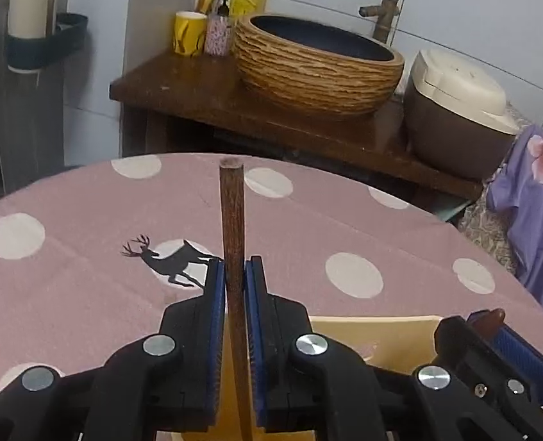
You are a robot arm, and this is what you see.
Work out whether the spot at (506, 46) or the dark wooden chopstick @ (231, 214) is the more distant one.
the spot at (506, 46)

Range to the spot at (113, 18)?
roughly 69 cm

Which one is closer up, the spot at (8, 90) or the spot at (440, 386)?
the spot at (440, 386)

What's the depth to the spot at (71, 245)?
roughly 37 cm

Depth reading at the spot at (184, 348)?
roughly 8 cm

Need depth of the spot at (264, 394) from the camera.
roughly 7 cm

